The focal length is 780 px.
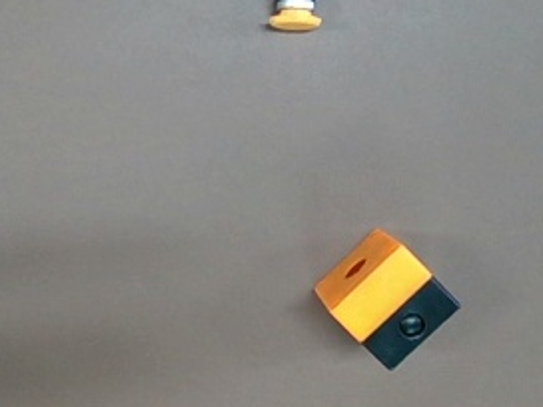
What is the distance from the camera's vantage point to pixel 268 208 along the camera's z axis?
627 mm

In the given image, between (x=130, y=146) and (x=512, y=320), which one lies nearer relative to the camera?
(x=130, y=146)

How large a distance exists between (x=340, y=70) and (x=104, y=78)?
7.25 inches

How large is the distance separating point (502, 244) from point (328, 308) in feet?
0.541

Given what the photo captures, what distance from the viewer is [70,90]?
0.595 meters

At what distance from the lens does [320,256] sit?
25.10 inches

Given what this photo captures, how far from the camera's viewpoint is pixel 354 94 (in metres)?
0.621

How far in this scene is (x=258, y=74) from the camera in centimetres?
61.0

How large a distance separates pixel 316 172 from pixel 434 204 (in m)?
0.099

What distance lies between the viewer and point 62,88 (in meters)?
0.594

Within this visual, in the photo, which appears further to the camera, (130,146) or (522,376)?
(522,376)

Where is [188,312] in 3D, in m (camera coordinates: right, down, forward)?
(-0.069, 0.090, 0.632)

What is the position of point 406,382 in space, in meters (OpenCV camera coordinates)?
(0.111, 0.150, 0.661)

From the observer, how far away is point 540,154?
645 mm

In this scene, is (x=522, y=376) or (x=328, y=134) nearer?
(x=328, y=134)

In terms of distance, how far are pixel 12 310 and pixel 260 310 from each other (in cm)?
20.4

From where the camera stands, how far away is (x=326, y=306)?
0.588 m

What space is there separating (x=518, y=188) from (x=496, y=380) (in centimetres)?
16.1

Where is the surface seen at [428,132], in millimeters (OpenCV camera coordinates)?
(121, -56, 632)

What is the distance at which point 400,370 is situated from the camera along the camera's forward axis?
0.659 meters

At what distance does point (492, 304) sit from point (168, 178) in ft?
0.934
